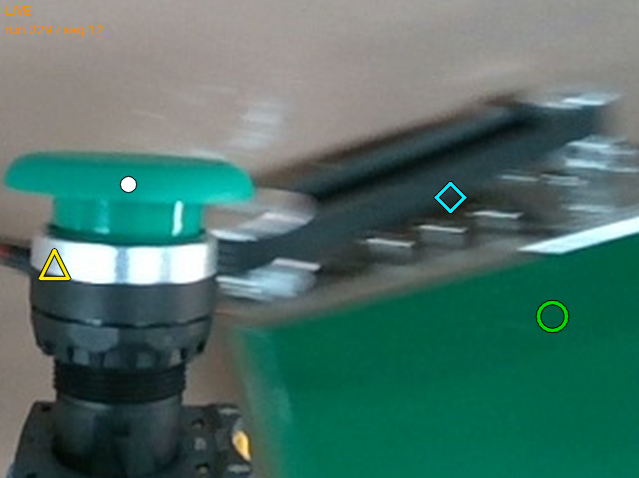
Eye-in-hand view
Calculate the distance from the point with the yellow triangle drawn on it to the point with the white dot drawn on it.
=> 0.016 m
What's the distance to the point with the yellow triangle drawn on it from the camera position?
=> 0.119 m
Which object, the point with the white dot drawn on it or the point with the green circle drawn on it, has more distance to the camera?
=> the point with the green circle drawn on it
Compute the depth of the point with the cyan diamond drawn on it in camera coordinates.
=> 0.236 m
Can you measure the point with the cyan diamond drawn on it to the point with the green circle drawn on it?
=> 0.041 m
